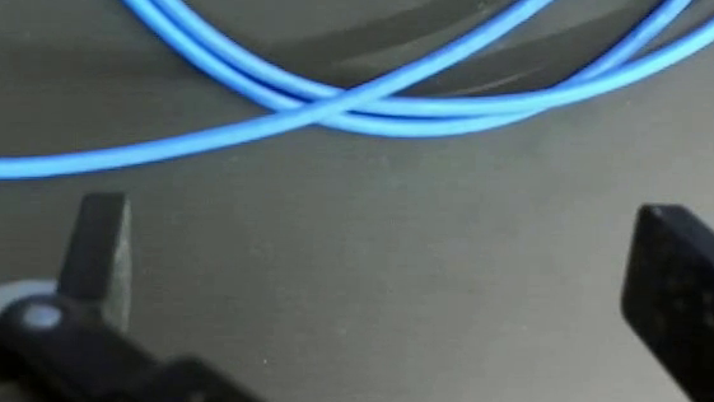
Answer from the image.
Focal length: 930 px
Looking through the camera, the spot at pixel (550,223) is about 13 in away.
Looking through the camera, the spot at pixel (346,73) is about 11 in away.
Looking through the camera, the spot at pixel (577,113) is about 13 in away.
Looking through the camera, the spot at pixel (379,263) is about 13 in away.
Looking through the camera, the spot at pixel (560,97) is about 12 in away.
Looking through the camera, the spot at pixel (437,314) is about 13 in away.
